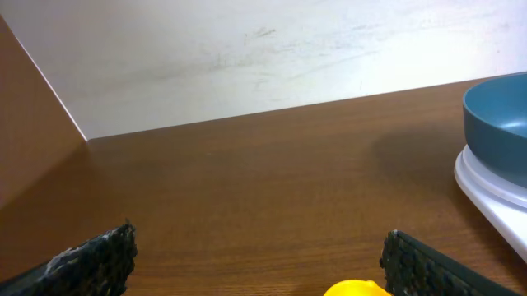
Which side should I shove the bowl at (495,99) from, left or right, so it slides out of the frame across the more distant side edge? right
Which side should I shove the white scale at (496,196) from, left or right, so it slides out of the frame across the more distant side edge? right
